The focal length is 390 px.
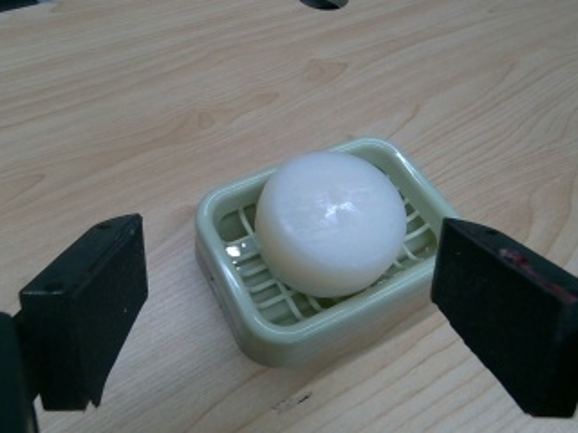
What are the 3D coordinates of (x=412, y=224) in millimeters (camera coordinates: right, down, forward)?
(65, 4, 216)

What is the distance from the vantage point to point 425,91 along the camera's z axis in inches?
12.13

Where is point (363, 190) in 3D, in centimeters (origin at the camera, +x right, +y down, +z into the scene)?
(3.2, -1.2, 17.6)

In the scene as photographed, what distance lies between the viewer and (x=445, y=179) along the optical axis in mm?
261

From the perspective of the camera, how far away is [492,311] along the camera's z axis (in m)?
0.08

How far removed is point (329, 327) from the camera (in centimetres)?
16.5

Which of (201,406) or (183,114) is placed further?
(183,114)

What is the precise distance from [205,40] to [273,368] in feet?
0.82

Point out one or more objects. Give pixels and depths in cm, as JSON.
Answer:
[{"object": "pale green slatted soap dish", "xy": [293, 343], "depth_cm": 16.0}, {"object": "round white soap bar", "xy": [331, 222], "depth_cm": 16.6}]

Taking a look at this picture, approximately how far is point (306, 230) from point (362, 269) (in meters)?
0.03

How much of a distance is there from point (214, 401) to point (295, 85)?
0.22m

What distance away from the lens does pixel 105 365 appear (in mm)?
72

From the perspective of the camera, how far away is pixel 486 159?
277 millimetres

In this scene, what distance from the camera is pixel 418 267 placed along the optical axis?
18.5 cm

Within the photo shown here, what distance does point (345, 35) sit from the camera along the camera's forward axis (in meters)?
0.33

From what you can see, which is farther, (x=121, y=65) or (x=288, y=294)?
(x=121, y=65)

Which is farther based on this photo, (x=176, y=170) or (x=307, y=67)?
(x=307, y=67)

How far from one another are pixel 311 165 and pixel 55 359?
137 millimetres
